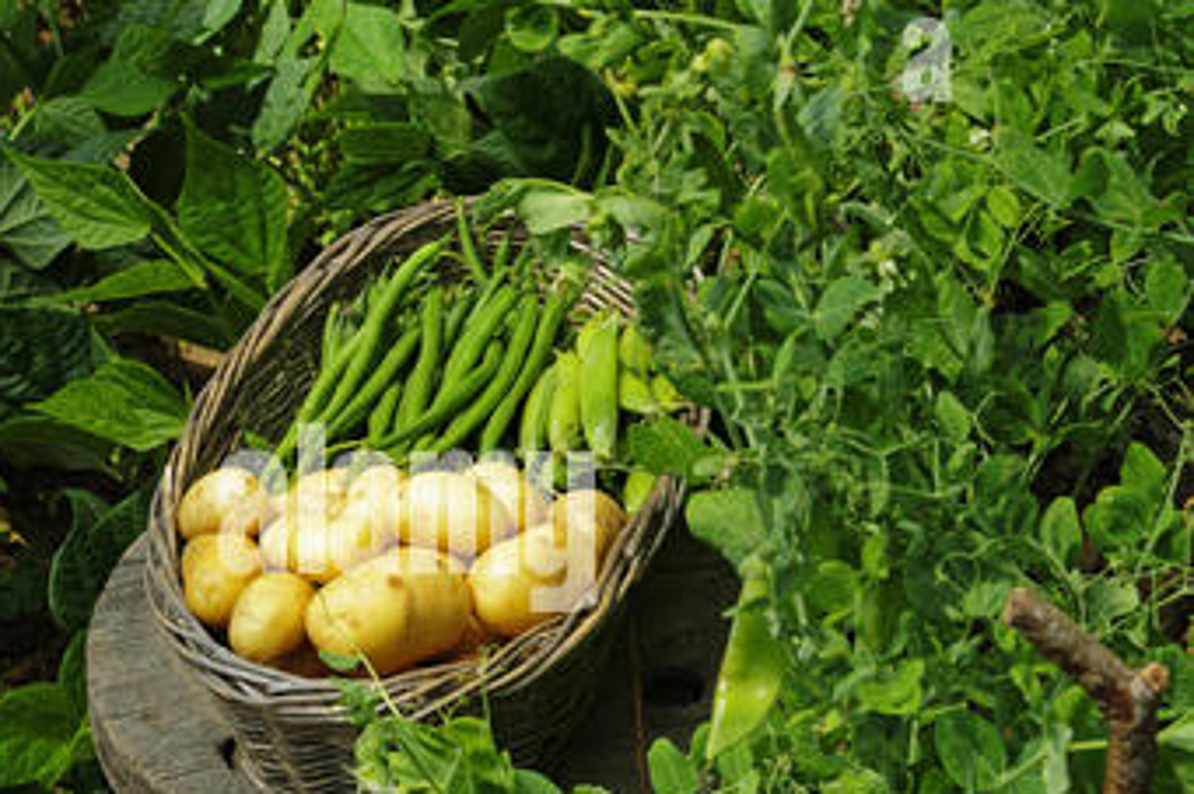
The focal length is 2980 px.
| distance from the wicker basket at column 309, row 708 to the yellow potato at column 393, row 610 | 0.07 m |
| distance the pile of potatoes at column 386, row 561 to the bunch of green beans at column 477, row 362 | 0.24 m |
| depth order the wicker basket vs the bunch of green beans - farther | the bunch of green beans |
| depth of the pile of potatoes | 1.60 m |
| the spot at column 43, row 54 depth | 2.18 m |
